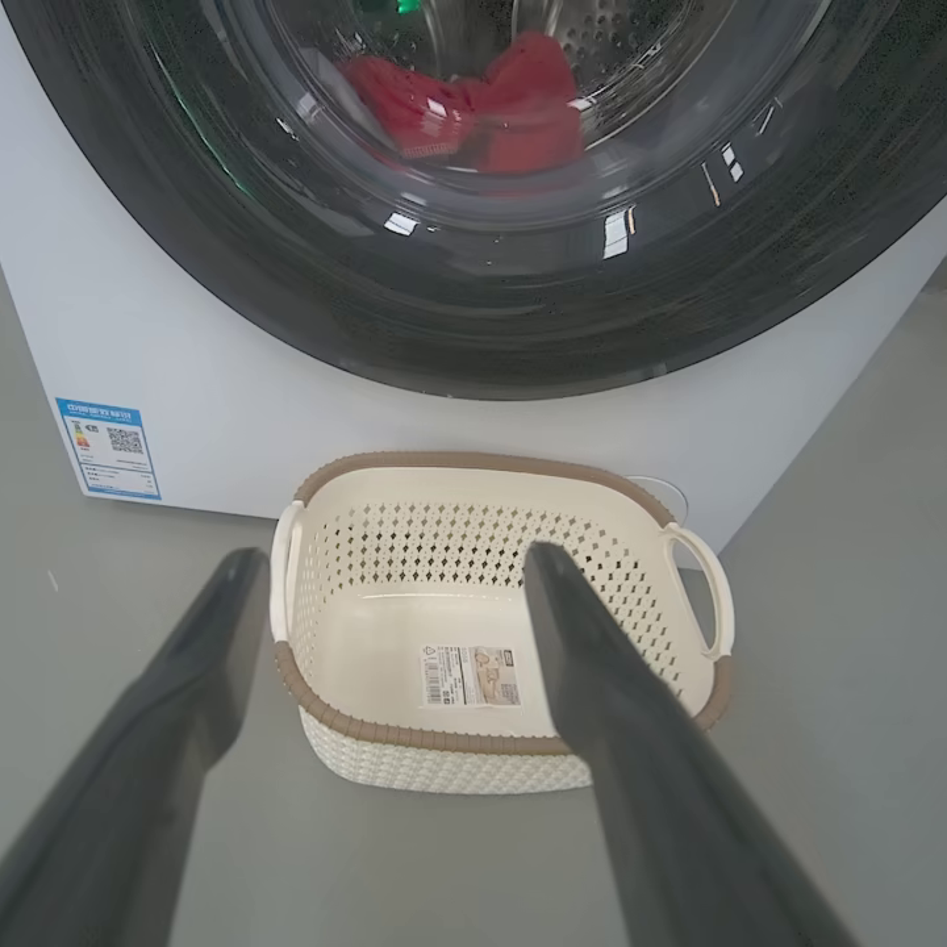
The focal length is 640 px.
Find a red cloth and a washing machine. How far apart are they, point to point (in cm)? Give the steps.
Red cloth: pixel (508, 107), depth ≈ 40.9 cm
Washing machine: pixel (532, 228), depth ≈ 38.2 cm
Offset across the image ≈ 9.2 cm
Depth offset = 40.9 - 38.2 = 2.7 cm
Total distance = √(offset across the image² + depth offset²) = √(9.2² + 2.7²) = 9.6 cm
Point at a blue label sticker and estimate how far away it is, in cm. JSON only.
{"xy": [105, 429], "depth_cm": 52.7}
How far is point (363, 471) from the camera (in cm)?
50.0
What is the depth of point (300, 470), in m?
0.548
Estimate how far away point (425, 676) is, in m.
0.534
